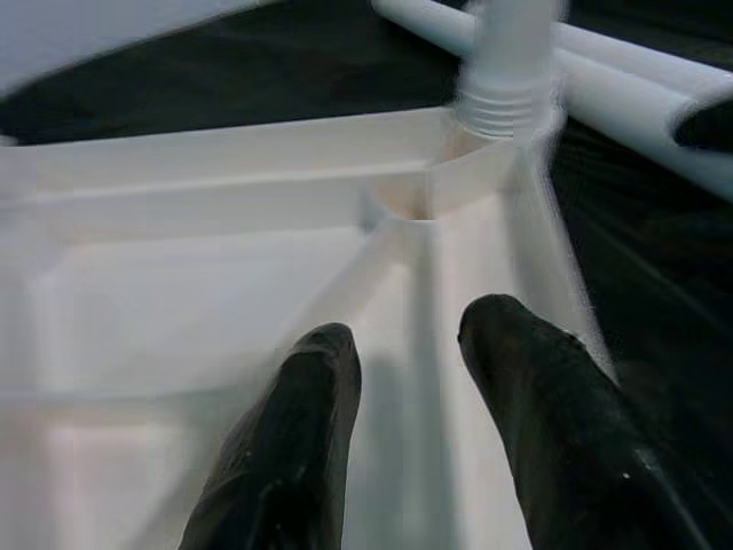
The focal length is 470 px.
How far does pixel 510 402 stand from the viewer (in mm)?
77

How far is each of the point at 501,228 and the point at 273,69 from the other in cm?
30.0

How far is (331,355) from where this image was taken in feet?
0.260

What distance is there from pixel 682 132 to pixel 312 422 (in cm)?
25.8

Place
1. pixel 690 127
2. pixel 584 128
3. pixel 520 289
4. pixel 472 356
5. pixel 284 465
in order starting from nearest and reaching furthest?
1. pixel 284 465
2. pixel 472 356
3. pixel 520 289
4. pixel 690 127
5. pixel 584 128

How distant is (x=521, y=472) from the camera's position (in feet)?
0.244

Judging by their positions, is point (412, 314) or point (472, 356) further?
point (412, 314)

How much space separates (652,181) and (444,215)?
5.72 inches

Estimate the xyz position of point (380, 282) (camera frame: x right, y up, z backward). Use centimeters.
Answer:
(0.4, -0.3, -19.4)

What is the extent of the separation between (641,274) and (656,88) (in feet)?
0.397

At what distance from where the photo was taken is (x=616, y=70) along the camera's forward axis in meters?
0.290

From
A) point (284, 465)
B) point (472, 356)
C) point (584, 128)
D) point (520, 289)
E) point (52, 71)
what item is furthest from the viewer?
point (52, 71)

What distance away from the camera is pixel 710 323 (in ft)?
0.695

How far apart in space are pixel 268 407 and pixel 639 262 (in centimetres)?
22.6

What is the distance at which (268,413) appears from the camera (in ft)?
0.217

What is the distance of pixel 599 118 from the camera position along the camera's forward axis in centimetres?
28.1

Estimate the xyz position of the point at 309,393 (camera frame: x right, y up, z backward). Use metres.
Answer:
(-0.009, -0.018, -0.069)

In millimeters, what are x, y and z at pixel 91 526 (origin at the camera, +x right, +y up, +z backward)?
(-91, -82, -150)

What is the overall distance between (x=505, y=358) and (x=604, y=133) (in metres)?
0.260

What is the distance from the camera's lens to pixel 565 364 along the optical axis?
6.8 centimetres

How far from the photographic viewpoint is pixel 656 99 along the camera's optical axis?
269mm

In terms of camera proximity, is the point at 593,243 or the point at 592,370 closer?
the point at 592,370

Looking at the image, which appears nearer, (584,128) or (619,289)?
(619,289)
